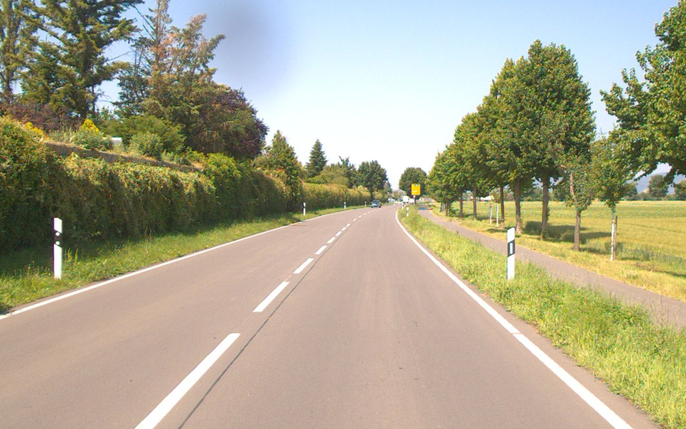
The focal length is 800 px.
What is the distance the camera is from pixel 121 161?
24037 millimetres

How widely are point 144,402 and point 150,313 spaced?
5142mm

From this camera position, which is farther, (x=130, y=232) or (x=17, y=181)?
(x=130, y=232)

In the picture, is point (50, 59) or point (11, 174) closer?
point (11, 174)

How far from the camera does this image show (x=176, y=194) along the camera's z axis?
28.2 meters

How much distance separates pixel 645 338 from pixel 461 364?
191 cm

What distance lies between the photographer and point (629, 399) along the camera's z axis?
246 inches

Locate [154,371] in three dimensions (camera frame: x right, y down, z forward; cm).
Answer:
(-169, 134, 728)

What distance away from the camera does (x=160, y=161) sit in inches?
1156

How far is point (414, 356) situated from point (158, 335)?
10.1 ft

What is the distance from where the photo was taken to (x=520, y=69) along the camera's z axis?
4641 cm

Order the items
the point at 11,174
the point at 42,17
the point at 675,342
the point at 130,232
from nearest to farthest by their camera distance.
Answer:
the point at 675,342
the point at 11,174
the point at 130,232
the point at 42,17

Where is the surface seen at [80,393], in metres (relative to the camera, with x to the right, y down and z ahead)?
(-2.10, 1.37, 6.55)

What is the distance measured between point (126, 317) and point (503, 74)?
4788 centimetres

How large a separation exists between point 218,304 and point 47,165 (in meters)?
8.08

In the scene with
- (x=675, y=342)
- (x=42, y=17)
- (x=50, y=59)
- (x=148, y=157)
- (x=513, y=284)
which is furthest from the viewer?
(x=42, y=17)

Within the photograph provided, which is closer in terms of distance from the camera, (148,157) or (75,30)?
(148,157)

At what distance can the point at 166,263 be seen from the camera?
1925cm

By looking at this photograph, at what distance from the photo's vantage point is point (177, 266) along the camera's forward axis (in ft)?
60.9

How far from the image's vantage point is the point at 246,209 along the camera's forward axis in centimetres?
4568

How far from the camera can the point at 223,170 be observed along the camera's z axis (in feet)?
128

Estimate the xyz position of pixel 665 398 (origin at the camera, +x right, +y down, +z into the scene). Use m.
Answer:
(2.44, 1.33, 5.96)

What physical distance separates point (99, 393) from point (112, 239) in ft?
50.8
